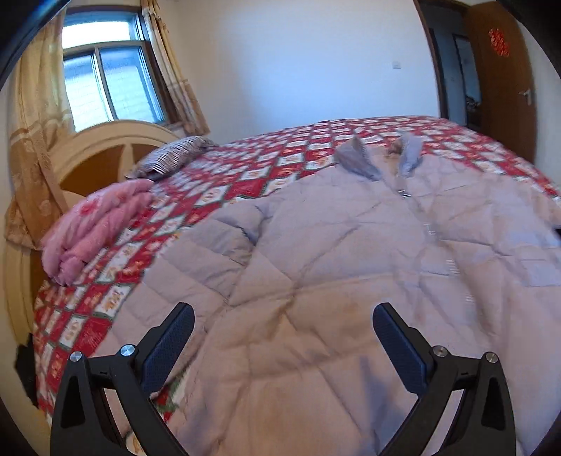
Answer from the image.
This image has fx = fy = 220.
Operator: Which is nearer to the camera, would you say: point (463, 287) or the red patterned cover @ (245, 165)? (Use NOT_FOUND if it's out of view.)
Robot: point (463, 287)
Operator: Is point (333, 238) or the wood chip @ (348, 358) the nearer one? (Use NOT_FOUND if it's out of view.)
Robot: NOT_FOUND
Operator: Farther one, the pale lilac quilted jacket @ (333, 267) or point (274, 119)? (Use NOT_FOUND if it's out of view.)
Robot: point (274, 119)
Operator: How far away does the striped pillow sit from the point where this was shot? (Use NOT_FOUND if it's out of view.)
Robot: roughly 1055 millimeters
